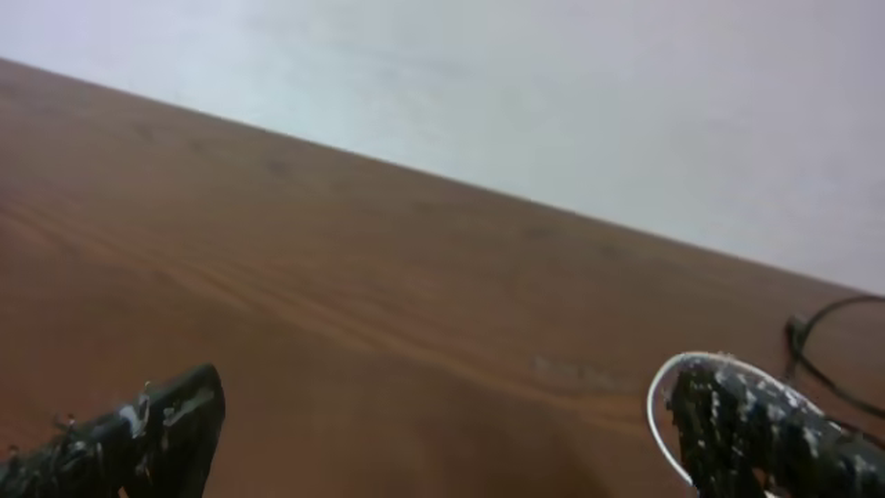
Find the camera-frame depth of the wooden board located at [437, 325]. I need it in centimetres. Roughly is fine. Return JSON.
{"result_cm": 37}
